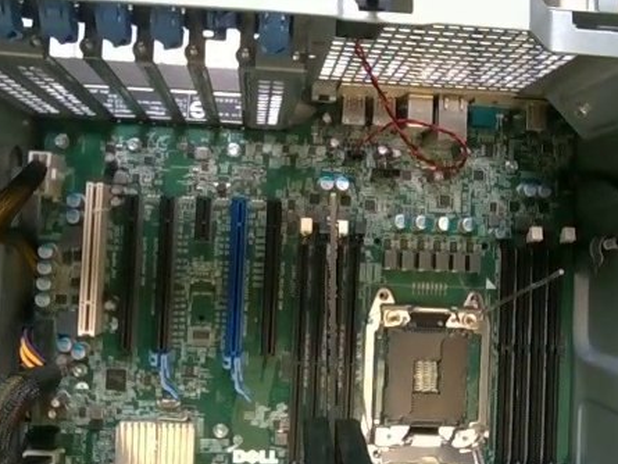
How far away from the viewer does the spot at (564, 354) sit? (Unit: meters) 0.338 m
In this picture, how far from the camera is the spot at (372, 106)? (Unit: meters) 0.318 m
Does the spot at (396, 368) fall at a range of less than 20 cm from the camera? no
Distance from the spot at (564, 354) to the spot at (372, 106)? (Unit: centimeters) 19.1 cm
